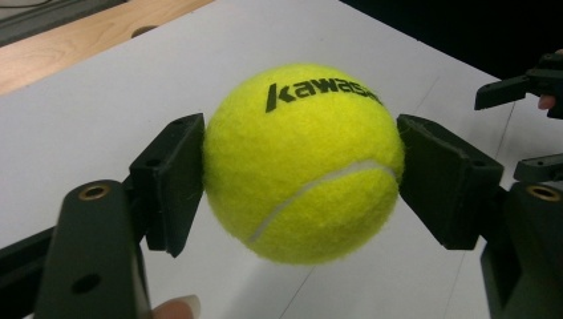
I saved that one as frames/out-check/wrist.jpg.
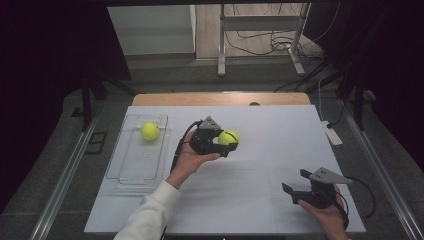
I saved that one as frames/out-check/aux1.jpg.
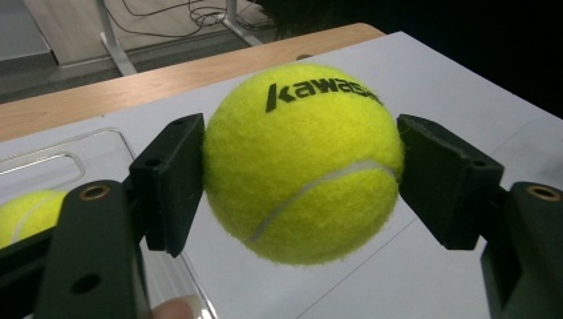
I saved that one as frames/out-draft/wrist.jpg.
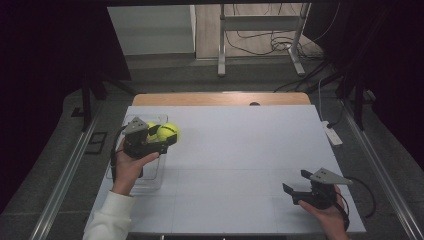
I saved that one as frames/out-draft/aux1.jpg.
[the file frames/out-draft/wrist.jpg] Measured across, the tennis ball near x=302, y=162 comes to 2 inches.
